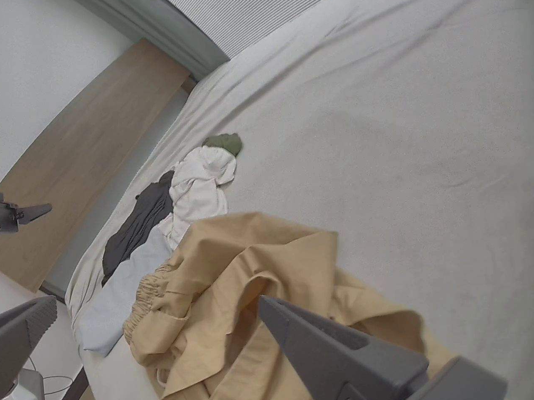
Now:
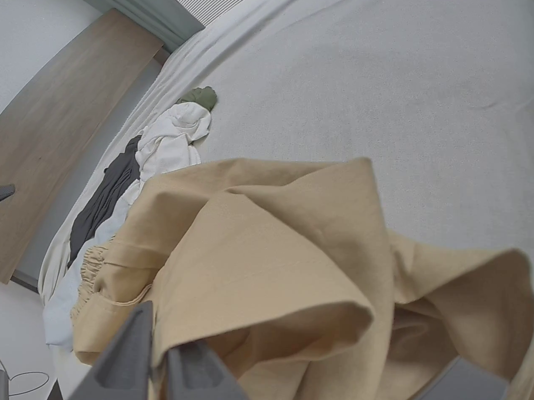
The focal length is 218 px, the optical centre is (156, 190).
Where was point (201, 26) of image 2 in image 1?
[226, 58]
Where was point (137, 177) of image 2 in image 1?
[170, 211]
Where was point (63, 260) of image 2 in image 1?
[93, 276]
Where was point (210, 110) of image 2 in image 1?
[235, 156]
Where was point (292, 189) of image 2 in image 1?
[285, 248]
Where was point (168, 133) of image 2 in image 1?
[199, 176]
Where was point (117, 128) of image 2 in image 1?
[146, 155]
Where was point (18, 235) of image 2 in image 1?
[50, 249]
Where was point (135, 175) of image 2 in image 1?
[169, 209]
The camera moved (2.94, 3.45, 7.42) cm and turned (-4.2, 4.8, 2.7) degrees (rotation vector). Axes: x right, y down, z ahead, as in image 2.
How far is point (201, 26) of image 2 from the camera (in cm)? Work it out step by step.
Match in image 1: (226, 58)
Lens distortion: too large to triangulate
Depth by eye: about 100.4 cm
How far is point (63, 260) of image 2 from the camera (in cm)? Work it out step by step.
Match in image 1: (93, 276)
Lens distortion: too large to triangulate
Depth by eye: about 64.4 cm
